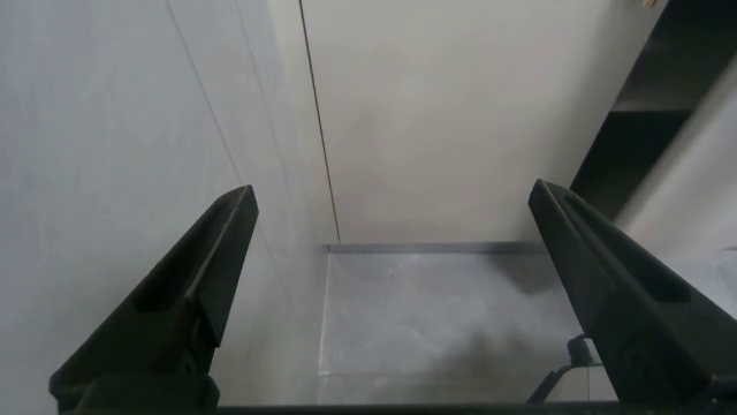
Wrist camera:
Query: Which has the lower depth value, the grey floor seen at [437, 324] or the spot at [314, 38]?
Result: The spot at [314, 38], it seems.
Query: i need the depth for the spot at [696, 16]
Result: Maybe 40.2 centimetres.
Query: camera to the spot at [451, 240] distance pls
Result: 72.4 centimetres from the camera.
Query: Check whether the distance from the camera to the spot at [456, 303] is below 200 centimetres. True or false?
Result: true
Query: Please give distance of the spot at [564, 37] from the grey floor seen at [437, 324].
Result: Close to 53.9 centimetres.
